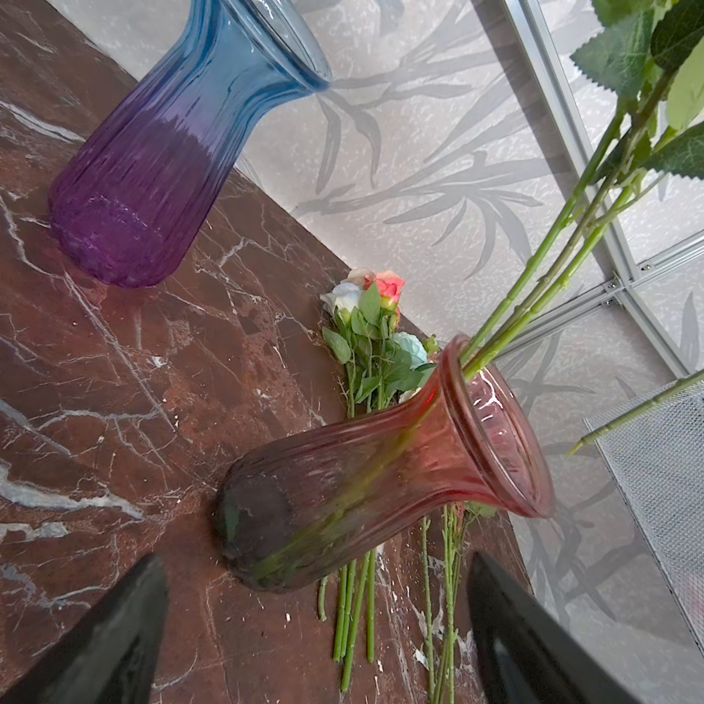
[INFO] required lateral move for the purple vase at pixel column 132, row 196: Left
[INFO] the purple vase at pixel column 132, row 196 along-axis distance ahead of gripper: 23.3 cm
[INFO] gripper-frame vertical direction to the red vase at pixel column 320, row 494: Down
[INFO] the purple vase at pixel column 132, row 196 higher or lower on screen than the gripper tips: Higher
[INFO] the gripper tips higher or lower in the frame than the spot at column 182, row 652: Higher
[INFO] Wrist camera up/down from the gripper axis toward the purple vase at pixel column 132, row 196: Up
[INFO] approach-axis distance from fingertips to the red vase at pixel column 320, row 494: 12.5 cm
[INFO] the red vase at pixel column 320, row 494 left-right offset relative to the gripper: Right: 0.5 cm
